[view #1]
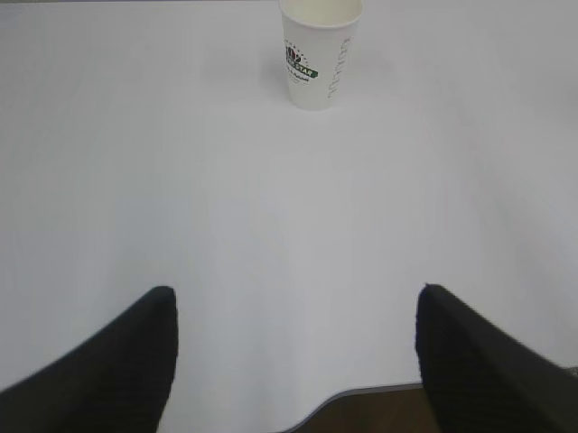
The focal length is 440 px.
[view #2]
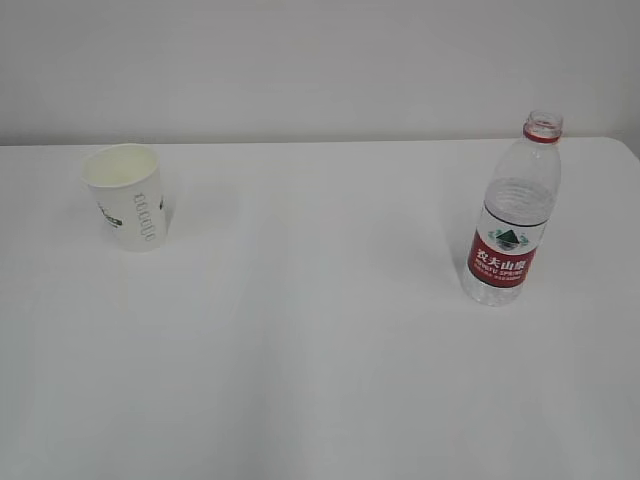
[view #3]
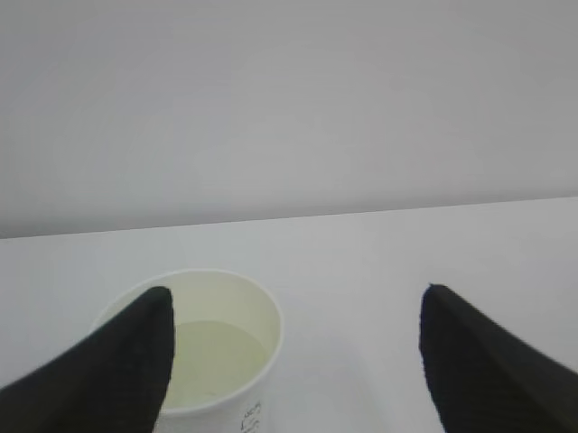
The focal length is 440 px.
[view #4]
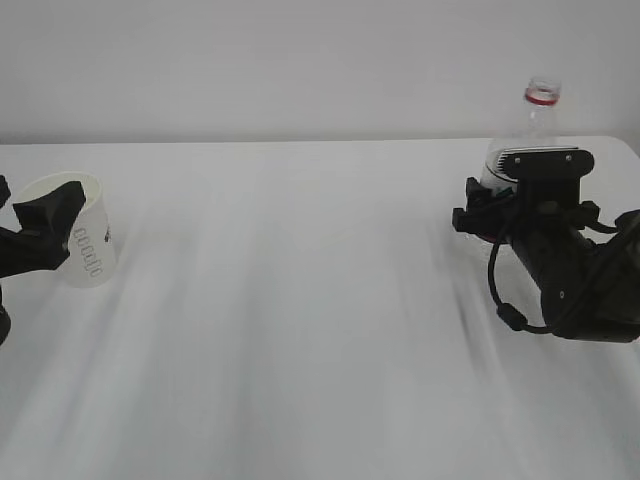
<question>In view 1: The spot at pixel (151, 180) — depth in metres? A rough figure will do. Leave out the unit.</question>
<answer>0.45</answer>
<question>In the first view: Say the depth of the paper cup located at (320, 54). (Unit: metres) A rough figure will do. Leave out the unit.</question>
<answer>0.45</answer>
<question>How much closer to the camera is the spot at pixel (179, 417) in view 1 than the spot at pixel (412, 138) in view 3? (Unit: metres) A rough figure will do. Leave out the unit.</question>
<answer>0.20</answer>
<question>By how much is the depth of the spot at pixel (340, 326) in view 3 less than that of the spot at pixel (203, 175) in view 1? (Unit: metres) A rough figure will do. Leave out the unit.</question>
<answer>0.09</answer>
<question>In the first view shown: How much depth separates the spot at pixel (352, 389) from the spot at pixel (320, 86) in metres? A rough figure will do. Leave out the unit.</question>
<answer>0.16</answer>
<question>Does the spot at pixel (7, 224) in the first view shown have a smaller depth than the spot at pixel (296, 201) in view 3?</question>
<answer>yes</answer>
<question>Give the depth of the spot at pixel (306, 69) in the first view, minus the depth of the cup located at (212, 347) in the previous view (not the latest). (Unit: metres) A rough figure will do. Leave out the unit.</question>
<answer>0.23</answer>
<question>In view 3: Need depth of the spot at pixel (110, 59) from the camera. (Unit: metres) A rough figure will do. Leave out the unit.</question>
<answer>0.41</answer>
